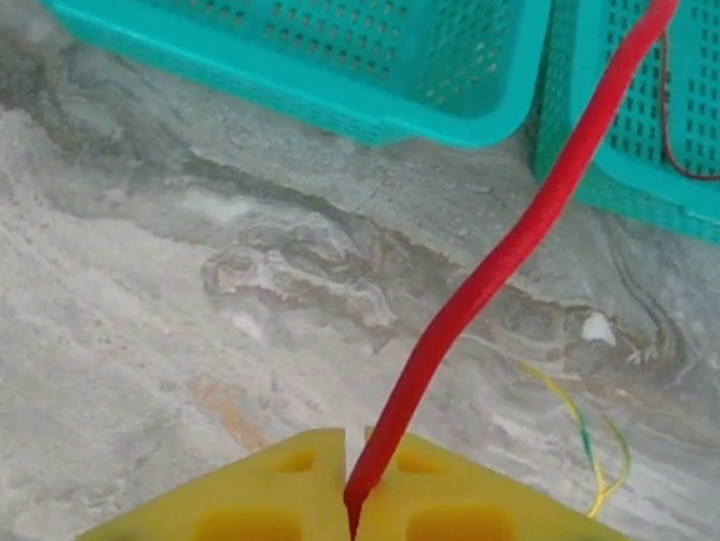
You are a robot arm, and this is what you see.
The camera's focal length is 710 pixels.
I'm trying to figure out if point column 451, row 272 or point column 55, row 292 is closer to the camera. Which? Point column 55, row 292
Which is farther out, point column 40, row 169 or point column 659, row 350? Point column 659, row 350
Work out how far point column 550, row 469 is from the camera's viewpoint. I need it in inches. 15.3 in
